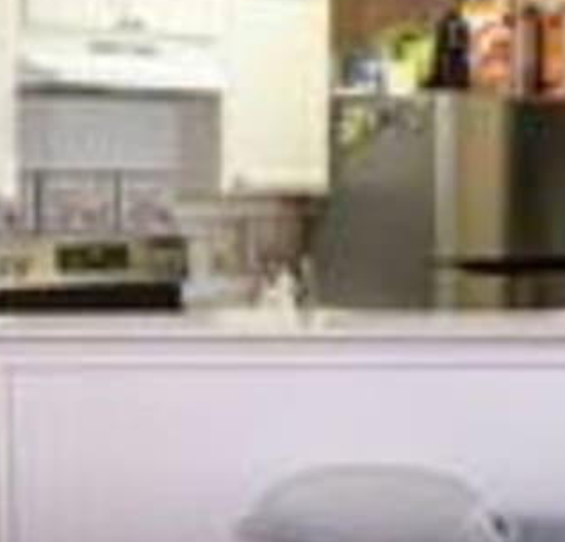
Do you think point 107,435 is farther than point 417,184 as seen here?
No

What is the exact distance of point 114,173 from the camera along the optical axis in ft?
16.8

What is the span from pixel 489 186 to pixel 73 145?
1.41m

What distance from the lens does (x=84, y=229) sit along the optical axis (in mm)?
5006

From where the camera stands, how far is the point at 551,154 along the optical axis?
530 cm

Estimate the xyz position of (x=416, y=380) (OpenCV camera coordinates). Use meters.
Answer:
(0.25, 0.20, 2.85)

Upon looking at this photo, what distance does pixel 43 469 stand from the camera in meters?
2.79

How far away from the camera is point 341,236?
547 cm

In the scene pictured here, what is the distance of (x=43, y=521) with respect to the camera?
9.21 ft

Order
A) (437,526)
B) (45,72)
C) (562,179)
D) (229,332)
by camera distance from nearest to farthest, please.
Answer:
(437,526) → (229,332) → (45,72) → (562,179)

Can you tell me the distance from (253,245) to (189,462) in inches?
103

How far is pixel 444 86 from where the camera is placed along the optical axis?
5.53m

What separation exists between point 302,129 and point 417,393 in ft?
8.39

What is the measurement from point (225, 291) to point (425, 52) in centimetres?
118

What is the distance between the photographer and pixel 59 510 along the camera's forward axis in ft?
9.22

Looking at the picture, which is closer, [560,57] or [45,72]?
[45,72]

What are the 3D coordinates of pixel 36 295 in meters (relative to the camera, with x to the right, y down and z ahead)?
(-0.74, 0.07, 4.67)

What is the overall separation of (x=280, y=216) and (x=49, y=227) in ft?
3.09

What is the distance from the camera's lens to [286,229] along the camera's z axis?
5520mm

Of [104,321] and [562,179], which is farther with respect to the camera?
[562,179]

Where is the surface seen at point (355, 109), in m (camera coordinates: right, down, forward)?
(0.26, -0.57, 5.41)

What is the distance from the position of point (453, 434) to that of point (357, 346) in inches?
10.0

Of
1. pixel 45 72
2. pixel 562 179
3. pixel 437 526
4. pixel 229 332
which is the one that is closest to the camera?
pixel 437 526
